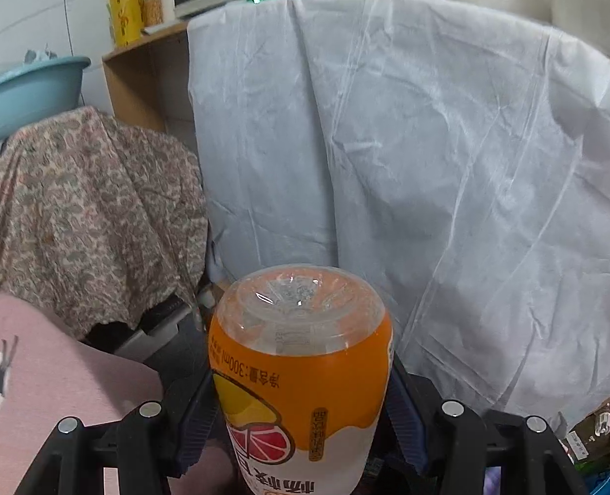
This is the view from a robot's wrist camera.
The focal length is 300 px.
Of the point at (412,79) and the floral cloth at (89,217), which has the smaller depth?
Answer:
The point at (412,79).
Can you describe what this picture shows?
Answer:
A gripper holds an upside-down plastic bottle with an orange and white label in a cluttered room, in front of a large pale sheet, with a patterned cloth, a basin and a pink surface on the left.
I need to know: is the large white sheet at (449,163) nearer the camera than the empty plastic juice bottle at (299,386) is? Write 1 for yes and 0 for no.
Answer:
0
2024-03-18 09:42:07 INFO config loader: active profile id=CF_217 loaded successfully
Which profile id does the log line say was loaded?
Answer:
The loaded profile id is CF_217.
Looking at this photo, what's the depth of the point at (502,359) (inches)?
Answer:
Around 9.5 inches.
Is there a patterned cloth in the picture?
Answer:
Yes, a patterned cloth hangs on the left side.
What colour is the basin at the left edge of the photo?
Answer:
Light blue
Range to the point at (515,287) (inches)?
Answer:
Around 8.7 inches.
